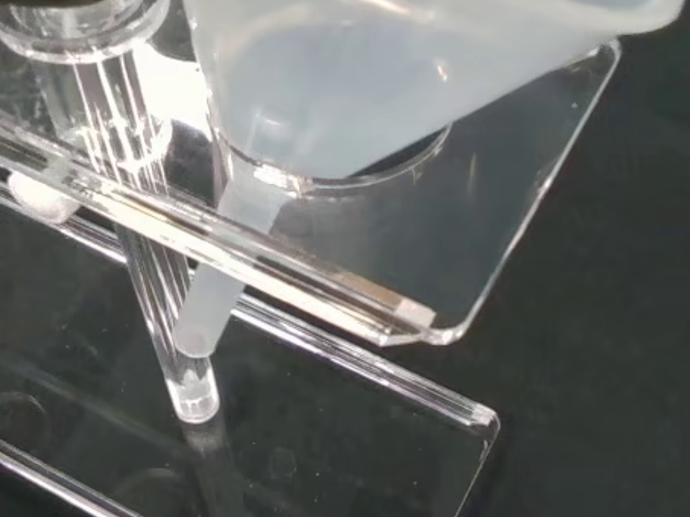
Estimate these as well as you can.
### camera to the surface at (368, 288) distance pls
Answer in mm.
That's 145 millimetres.

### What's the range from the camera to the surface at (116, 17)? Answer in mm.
178 millimetres.

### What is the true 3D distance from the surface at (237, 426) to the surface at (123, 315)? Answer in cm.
About 6.6 centimetres, straight-line.

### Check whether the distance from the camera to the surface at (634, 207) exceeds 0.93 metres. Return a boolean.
false

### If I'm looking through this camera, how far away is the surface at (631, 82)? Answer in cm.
The surface at (631, 82) sits about 44.0 centimetres away.

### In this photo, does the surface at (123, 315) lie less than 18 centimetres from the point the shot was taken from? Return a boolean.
false

